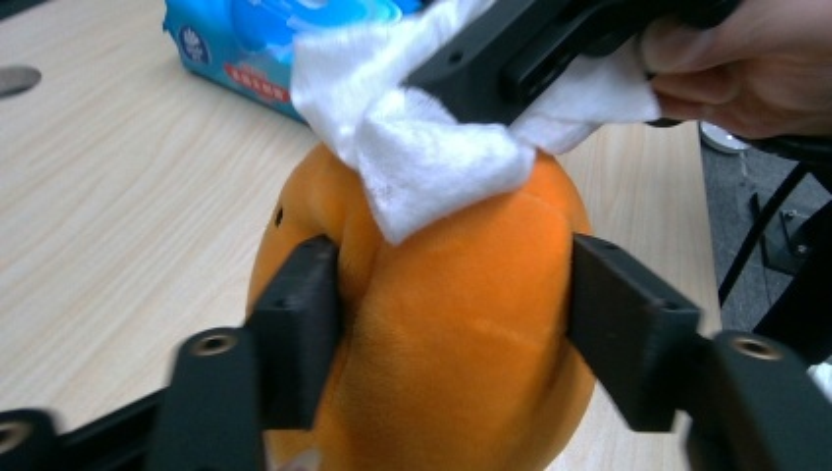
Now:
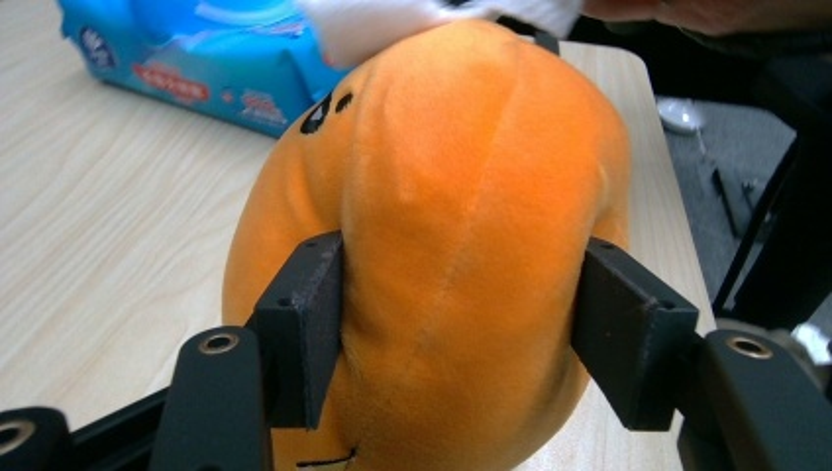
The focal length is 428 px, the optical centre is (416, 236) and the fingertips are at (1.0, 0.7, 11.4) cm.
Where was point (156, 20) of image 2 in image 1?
[252, 29]
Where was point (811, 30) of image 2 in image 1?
out of view
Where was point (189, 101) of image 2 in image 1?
[270, 100]
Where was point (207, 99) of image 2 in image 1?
[286, 101]
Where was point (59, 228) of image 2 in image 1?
[159, 207]
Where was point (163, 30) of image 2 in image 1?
[258, 39]
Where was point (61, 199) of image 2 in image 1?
[160, 180]
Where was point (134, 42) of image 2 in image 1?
[230, 45]
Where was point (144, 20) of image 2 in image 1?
[241, 28]
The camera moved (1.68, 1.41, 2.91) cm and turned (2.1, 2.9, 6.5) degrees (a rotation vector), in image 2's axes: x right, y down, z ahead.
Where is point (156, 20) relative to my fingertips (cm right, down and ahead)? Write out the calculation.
Same point in image 1: (252, 29)
Lens distortion: small
Without the rotation = (252, 29) rotated by (-2.1, -2.9, -6.5) degrees = (208, 65)
Parallax in x = 208 - 156 = 52 px
Pixels from centre = 208 - 416 = -208 px
Depth = (focal length · move right - pixels from centre · move ahead) / parallax = (428 · 1.68 - (-208) · 2.91) / 52 = (719.04 - (-605.28)) / 52 = 1324.32 / 52 = 25.5 cm
Right of the camera ≈ -15.7 cm
Down from the camera ≈ -13.1 cm
From the fingertips = (right, down, depth) - fingertips = (-15.7, -13.1, 25.5) - (1.0, 0.7, 11.4) = (-16.7, -13.8, 14.1) cm
If I closed now, would that point be between the fingertips? no
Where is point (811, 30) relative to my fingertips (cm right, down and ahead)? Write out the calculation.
Same point in image 1: out of view, so can't triangulate
Depth by eye ≈ 19.4 cm
Right of the camera ≈ 18.1 cm
Down from the camera ≈ -9.4 cm
From the fingertips = (right, down, depth) - fingertips = (18.1, -9.4, 19.4) - (1.0, 0.7, 11.4) = (17.1, -10.1, 8.0) cm
If I closed now, would that point be between the fingertips? no
